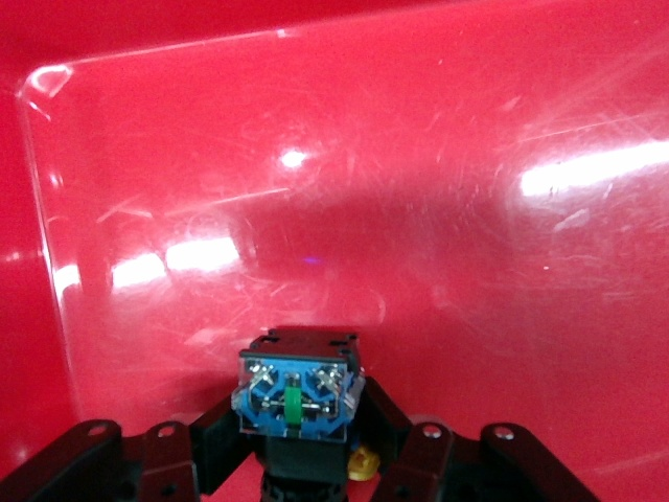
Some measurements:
Now find how far the spot at pixel (135, 329) is from the spot at pixel (592, 68). Report lengths in meters.

0.198 m

How far is the spot at pixel (496, 448) away from the spot at pixel (507, 246) (meters)?

0.079 m

Tell me the distance between the camera and the spot at pixel (202, 217). Report lengths in meters.

0.150 m

distance from camera to the spot at pixel (507, 246) (meters)?

0.152 m

What depth would a depth sensor at the camera report for the spot at pixel (135, 329) (meters)?

0.151 m

Between the spot at pixel (592, 68) and the spot at pixel (496, 448), what's closest to the camera?

the spot at pixel (496, 448)

Depth of the spot at pixel (441, 406) from the viewer (meters)?

0.153 m

